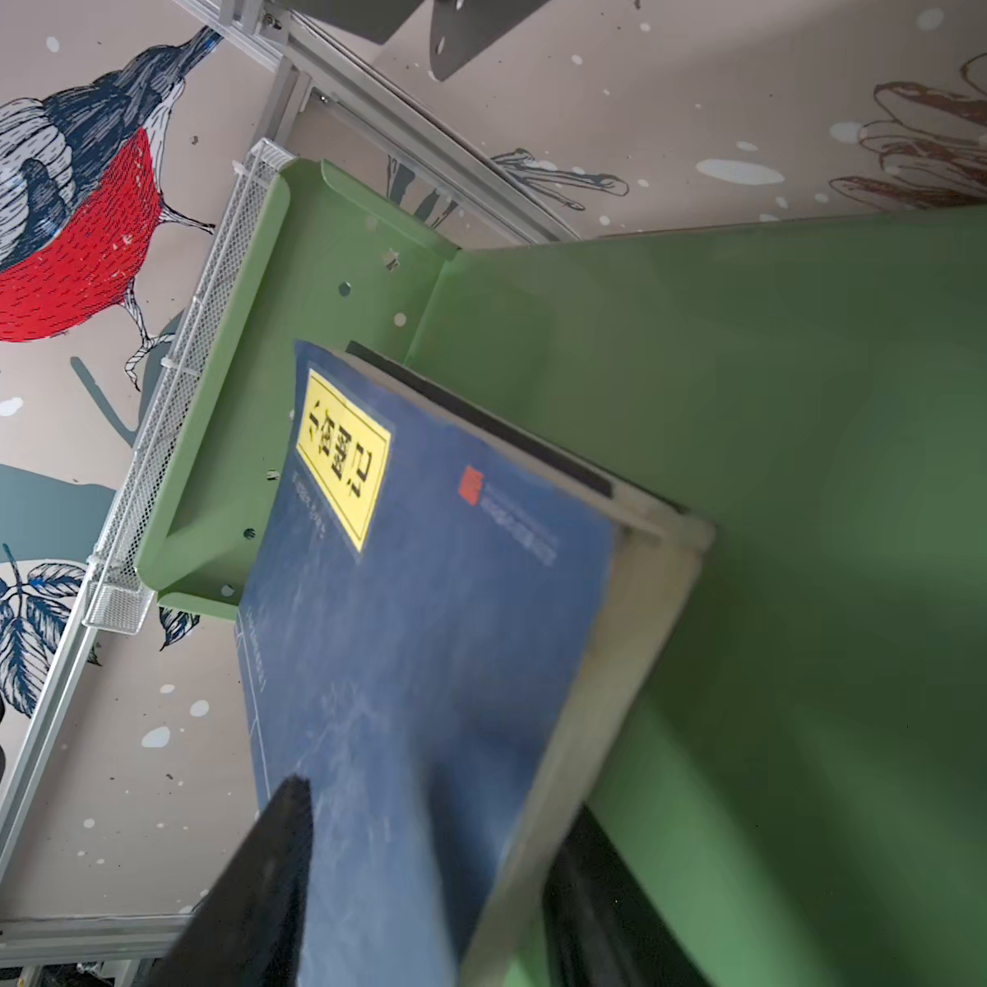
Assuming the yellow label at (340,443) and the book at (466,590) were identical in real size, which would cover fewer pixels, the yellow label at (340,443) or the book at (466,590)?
the yellow label
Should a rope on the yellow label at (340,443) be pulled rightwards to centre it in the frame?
yes
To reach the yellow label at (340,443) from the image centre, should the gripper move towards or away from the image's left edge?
towards
